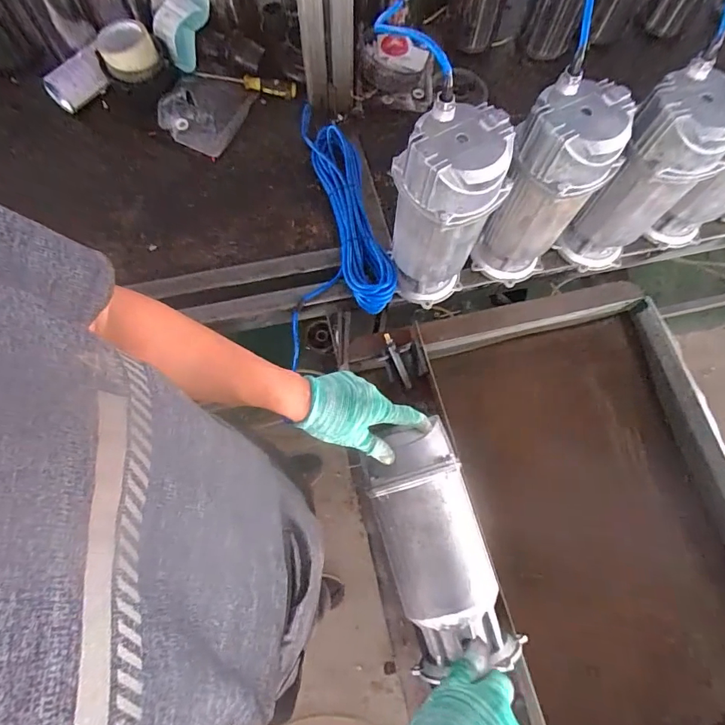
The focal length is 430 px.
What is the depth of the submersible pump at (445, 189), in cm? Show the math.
Edges: (505, 111), (400, 295)
Actual span across the line of sight ≈ 30.7 cm
Span in the image = √((505 - 400)² + (295 - 111)²) = 212 px
Depth = focal length · actual span / span in the image = 430 · 30.7 / 212 = 62.3 cm
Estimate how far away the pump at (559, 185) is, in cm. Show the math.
Edges: (593, 79), (518, 280)
Actual span across the line of sight ≈ 31.8 cm
Span in the image = √((593 - 518)² + (280 - 79)²) = 215 px
Depth = focal length · actual span / span in the image = 430 · 31.8 / 215 = 63.6 cm
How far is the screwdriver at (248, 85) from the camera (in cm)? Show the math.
Edges: (195, 75), (297, 91)
Actual span across the line of sight ≈ 21.0 cm
Span in the image = √((297 - 195)² + (91 - 75)²) = 103 px
Depth = focal length · actual span / span in the image = 430 · 21.0 / 103 = 87.7 cm
